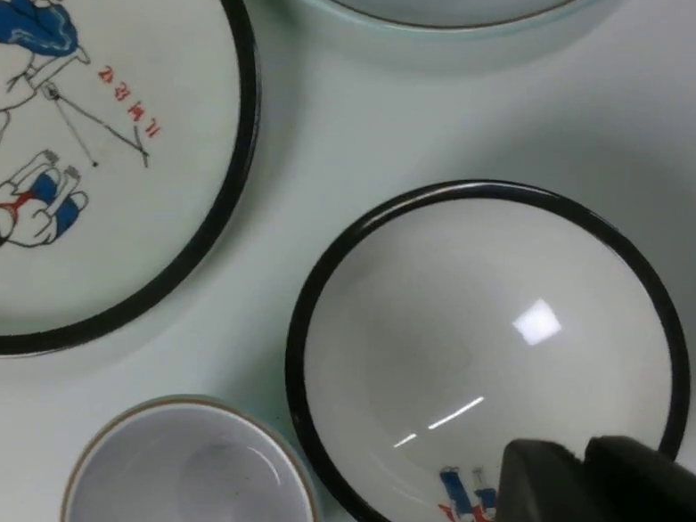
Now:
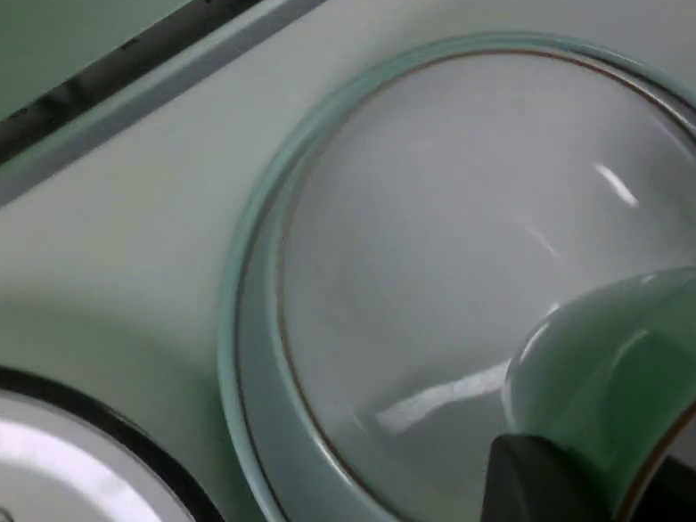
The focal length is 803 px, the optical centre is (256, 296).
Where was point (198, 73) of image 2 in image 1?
out of view
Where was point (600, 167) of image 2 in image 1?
out of view
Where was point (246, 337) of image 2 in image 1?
out of view
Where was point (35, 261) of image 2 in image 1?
out of view
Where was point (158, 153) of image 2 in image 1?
out of view
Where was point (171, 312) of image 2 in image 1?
out of view
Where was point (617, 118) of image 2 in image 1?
out of view
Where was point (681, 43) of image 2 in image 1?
out of view
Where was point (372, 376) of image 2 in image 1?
out of view
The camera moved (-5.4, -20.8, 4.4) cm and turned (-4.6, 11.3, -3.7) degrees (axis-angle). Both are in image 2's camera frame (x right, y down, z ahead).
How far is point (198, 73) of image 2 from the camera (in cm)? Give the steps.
In image 1: out of view, so can't triangulate
Estimated depth ≈ 25.1 cm
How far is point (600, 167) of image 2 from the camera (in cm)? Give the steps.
In image 1: out of view, so can't triangulate
Estimated depth ≈ 25.1 cm
